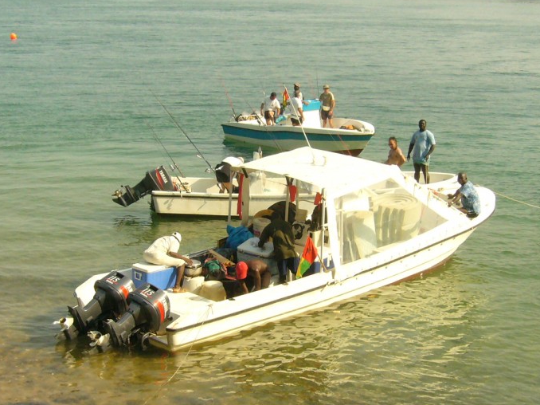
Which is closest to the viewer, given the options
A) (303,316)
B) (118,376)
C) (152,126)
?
(118,376)

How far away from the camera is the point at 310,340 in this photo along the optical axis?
1081 centimetres

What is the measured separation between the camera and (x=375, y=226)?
12006 millimetres

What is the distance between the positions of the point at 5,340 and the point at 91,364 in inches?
61.9

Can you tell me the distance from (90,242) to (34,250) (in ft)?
3.74

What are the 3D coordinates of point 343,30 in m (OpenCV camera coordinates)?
(6.54, -15.23, 66.98)

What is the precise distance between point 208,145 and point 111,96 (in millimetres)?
10074

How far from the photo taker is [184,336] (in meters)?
9.89

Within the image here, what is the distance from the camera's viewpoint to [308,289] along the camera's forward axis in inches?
430

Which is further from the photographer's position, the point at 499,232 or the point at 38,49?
the point at 38,49

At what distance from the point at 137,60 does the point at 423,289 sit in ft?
117

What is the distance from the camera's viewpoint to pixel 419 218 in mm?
12807

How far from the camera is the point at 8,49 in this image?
50589 millimetres

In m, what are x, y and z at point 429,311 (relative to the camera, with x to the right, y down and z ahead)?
(2.55, 1.73, 11.95)

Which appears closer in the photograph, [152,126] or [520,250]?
[520,250]

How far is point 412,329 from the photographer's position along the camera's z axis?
11.2m

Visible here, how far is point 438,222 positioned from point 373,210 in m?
1.76

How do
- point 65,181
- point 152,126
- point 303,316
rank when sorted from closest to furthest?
point 303,316, point 65,181, point 152,126

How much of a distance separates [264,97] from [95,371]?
23.8 meters

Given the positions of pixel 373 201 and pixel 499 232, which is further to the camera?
pixel 499 232

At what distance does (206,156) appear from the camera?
74.6 feet

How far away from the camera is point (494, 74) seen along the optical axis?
39.2m

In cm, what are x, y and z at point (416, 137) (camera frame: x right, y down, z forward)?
(317, -140, 1621)
